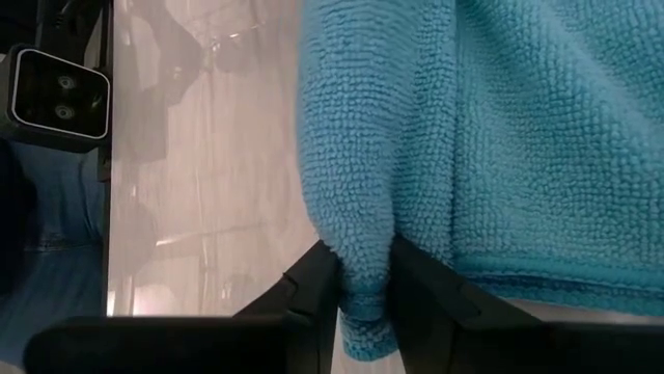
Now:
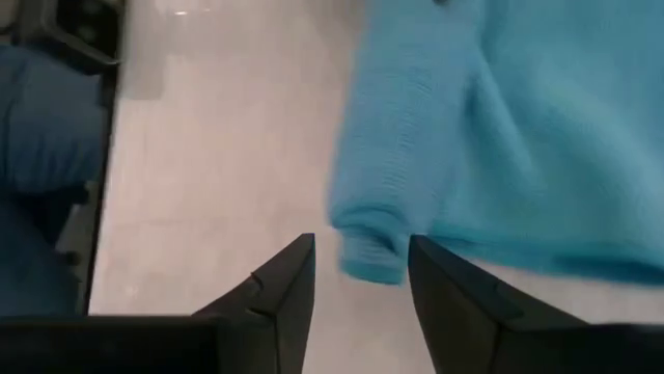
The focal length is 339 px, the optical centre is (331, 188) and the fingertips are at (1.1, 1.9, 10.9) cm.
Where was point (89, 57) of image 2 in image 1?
[70, 137]
